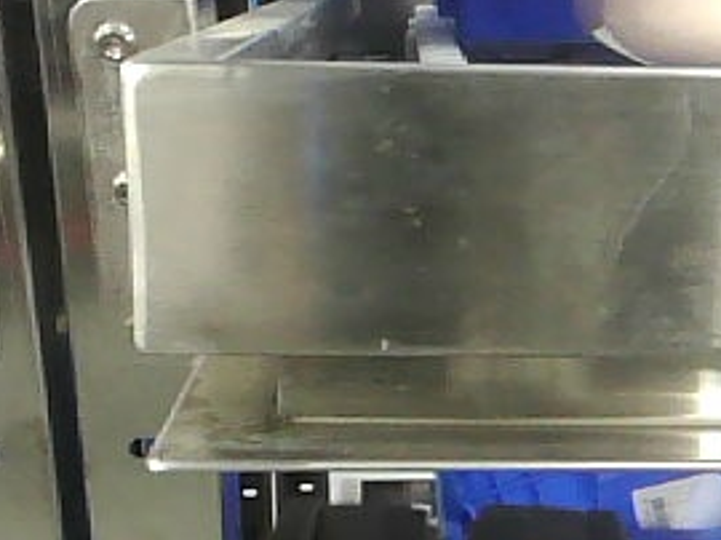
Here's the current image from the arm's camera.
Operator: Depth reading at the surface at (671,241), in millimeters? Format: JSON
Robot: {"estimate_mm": 292}
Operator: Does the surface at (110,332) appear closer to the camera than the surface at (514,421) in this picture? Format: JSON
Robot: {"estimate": false}
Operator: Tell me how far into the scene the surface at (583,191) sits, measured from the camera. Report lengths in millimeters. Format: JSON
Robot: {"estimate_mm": 290}
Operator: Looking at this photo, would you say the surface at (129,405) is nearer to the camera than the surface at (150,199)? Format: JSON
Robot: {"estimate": false}
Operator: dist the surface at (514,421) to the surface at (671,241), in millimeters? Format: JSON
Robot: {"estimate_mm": 55}
